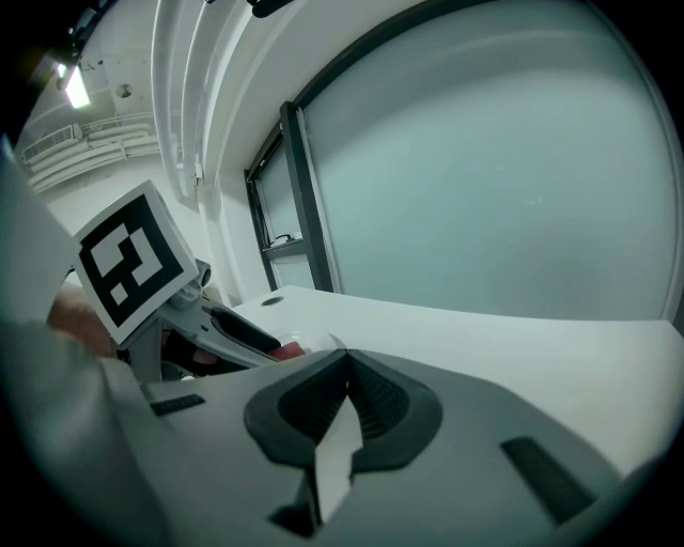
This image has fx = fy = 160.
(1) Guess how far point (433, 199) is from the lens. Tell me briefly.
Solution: The depth of point (433, 199) is 0.494 m.
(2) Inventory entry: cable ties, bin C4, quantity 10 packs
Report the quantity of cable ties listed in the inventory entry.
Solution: The entry lists 10 packs of cable ties.
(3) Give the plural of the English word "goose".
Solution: Geese
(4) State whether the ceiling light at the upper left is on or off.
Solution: The light is on.
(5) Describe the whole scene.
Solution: A grey gripper with dark jaws is in the foreground, with a thin pale piece between the jaws. To the left is another gripper-like device bearing a black-and-white square marker, near a small red item. Behind them are a white work surface, a large frosted panel in a dark frame, and white pipes near the ceiling.
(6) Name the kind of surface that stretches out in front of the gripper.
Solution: It is a plain white tabletop.
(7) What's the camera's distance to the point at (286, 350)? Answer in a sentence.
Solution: The camera is separated from the point at (286, 350) by 0.166 m.
